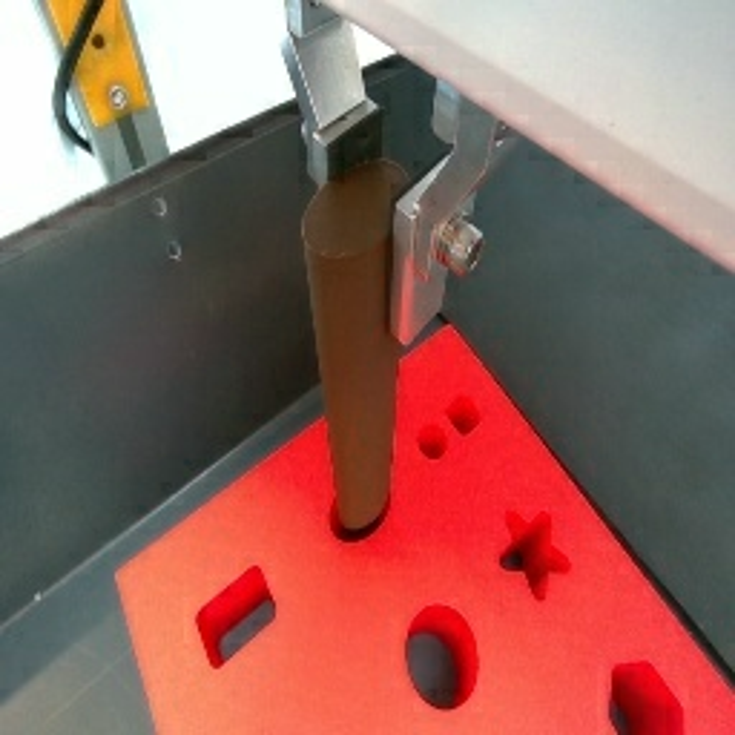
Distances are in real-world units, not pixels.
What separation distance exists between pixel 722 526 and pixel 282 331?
0.924ft

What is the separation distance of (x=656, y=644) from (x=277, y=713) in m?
0.19

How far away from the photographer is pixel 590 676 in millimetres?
212

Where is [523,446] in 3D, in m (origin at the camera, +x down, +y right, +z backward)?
(0.036, 0.098, -0.267)

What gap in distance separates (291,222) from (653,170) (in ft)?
0.77

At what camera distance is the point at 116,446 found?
0.862 ft

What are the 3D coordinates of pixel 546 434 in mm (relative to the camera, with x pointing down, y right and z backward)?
(36, 134, -318)

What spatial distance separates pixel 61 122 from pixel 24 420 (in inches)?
5.05

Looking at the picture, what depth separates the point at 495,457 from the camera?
0.26 metres

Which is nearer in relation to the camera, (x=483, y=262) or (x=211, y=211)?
(x=211, y=211)

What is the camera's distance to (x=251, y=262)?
272 millimetres

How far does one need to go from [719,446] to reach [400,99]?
0.25m

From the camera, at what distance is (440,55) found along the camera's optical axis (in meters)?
0.08

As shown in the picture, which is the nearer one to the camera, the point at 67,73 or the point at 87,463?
the point at 67,73

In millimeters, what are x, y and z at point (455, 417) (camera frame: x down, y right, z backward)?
(24, 61, -287)

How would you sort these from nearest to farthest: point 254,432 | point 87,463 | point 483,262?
point 87,463
point 254,432
point 483,262

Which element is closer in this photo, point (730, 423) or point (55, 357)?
point (55, 357)

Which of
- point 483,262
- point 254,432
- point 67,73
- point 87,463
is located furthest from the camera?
point 483,262

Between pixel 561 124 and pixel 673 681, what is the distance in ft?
0.77

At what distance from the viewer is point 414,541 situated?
0.24 meters

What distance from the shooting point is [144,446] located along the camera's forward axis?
274mm

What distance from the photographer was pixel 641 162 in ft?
0.21

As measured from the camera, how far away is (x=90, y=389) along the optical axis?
24.2 centimetres
